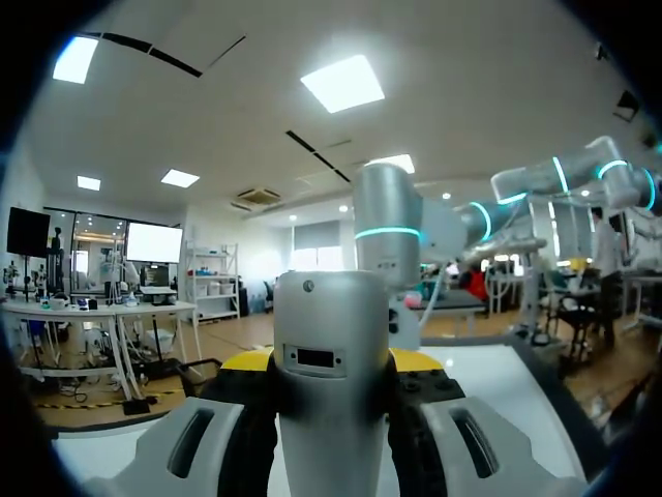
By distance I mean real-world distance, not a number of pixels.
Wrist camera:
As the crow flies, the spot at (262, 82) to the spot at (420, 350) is 2.21 m.
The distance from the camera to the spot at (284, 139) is 2.39 m.
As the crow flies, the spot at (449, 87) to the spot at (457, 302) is 1.98 m.
